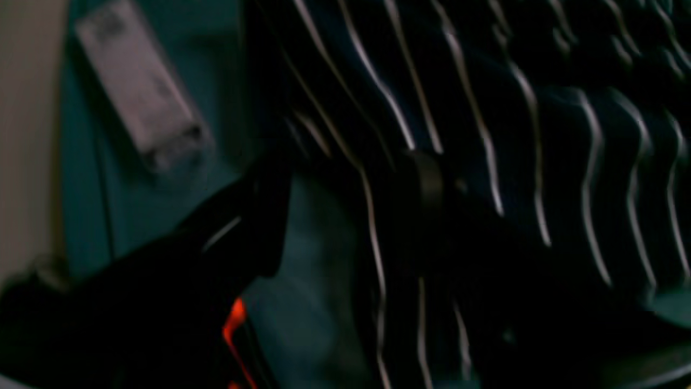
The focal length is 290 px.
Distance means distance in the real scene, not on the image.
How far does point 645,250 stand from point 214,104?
0.316m

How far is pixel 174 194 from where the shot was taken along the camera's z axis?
8.69 inches

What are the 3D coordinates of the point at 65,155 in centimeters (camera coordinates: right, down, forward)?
(-22.0, -3.3, 22.3)

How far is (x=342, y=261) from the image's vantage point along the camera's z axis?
0.701 feet

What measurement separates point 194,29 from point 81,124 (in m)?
0.115

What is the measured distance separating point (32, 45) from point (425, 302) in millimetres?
364

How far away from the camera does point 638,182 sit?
0.188m

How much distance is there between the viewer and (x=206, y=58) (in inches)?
8.79

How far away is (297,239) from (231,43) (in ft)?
0.515

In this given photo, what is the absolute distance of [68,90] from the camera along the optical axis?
0.743 feet

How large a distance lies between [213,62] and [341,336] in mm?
226

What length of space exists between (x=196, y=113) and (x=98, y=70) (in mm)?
81

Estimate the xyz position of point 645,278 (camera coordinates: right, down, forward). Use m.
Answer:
(0.191, 0.052, 0.187)

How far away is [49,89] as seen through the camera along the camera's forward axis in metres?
0.228

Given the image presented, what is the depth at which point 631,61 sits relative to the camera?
20.2 centimetres

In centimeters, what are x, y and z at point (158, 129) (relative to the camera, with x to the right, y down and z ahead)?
(-13.9, -4.9, 21.0)

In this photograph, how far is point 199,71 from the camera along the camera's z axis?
223 millimetres

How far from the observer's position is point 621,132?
0.182 meters
